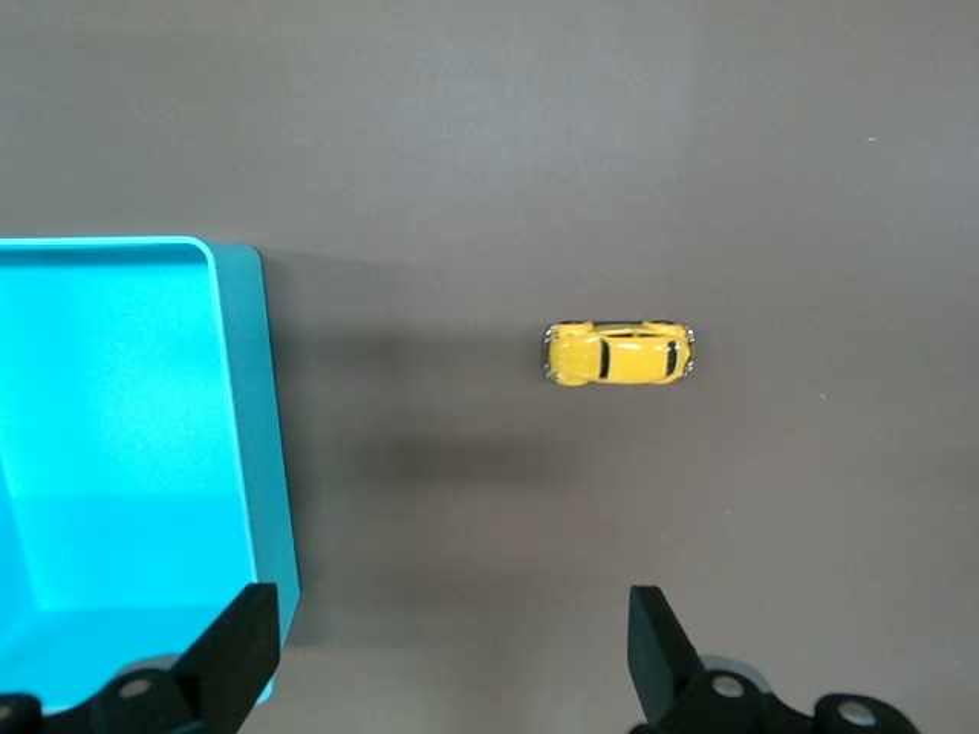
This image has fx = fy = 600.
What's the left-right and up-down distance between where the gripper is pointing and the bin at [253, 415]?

Left 15.4 centimeters / up 1.3 centimeters.

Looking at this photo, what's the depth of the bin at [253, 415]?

40.2 centimeters.

